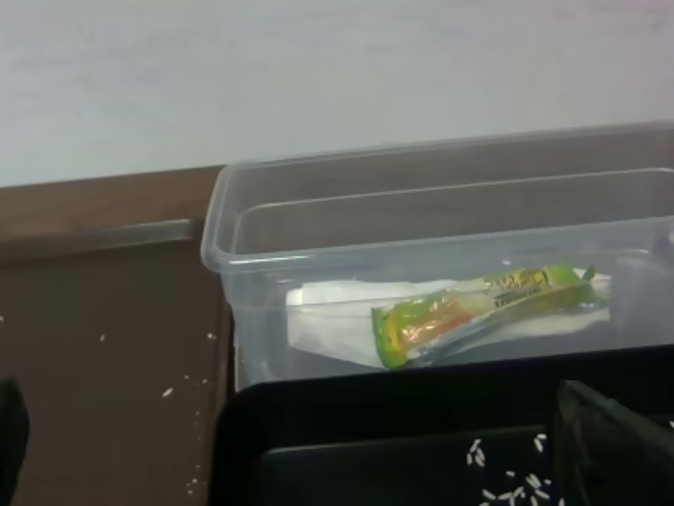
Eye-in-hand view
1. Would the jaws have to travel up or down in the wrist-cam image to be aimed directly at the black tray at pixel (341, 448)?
down
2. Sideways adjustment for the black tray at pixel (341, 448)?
right by 1.2 inches
